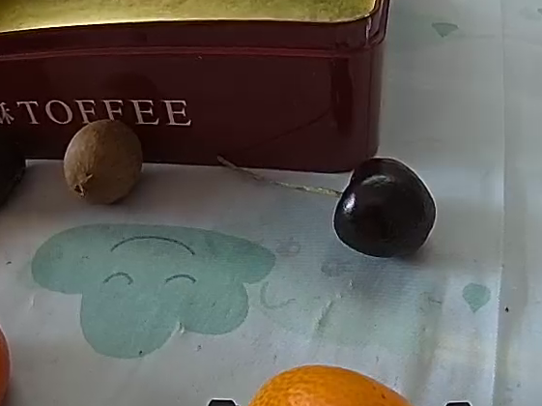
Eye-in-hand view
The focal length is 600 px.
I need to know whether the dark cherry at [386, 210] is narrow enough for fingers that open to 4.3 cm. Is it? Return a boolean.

True

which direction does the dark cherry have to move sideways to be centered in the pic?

left

